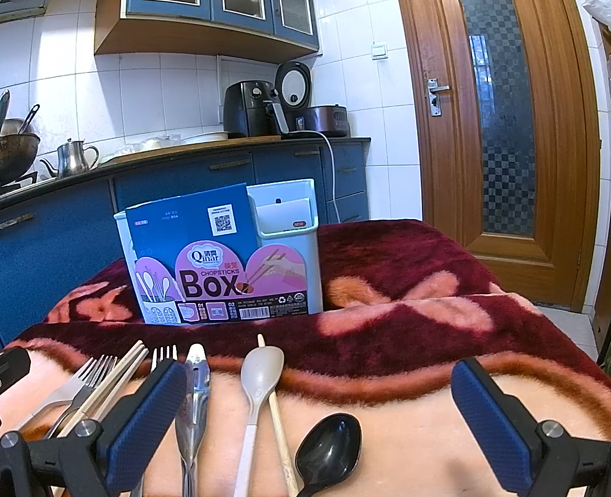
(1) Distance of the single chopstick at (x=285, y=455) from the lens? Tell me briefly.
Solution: Looks like 0.133 metres.
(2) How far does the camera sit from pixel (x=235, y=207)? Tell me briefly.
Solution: Roughly 0.250 metres from the viewpoint.
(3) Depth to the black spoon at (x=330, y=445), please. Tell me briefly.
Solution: That's 0.125 metres.
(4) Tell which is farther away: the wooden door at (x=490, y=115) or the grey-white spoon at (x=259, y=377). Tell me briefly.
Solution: The wooden door lies farther out.
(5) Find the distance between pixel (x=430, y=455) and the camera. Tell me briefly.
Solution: Around 0.120 metres.
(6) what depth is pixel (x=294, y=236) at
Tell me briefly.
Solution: I'd estimate 0.263 metres.
